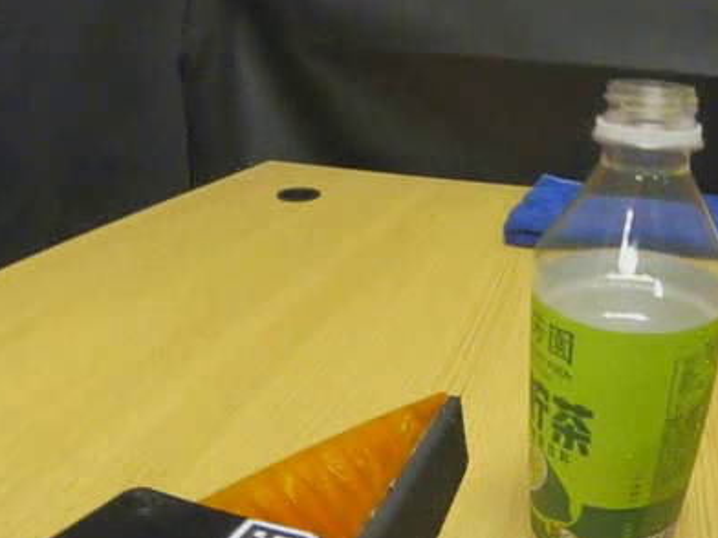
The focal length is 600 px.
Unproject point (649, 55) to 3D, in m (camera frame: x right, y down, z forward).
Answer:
(0.303, -0.261, 0.524)

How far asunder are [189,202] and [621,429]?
582 mm

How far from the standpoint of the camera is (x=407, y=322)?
1.294ft

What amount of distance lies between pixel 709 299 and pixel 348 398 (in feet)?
0.74

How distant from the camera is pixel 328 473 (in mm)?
124

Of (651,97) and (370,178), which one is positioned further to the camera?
(370,178)

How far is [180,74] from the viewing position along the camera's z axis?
0.83 m

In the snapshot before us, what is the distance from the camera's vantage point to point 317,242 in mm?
535

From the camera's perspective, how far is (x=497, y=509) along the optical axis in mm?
230

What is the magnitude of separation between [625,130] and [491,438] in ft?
0.66

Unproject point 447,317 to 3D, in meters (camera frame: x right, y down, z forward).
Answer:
(0.060, 0.038, 0.397)

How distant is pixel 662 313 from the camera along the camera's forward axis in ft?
0.42

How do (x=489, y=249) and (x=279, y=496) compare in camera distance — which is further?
(x=489, y=249)

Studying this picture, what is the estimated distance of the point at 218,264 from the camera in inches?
19.43

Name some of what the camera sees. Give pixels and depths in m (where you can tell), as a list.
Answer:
- uncapped clear water bottle (625, 357)
- wooden table (204, 357): 0.361 m

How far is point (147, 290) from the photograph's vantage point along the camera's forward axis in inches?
17.67

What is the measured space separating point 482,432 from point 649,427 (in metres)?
0.15
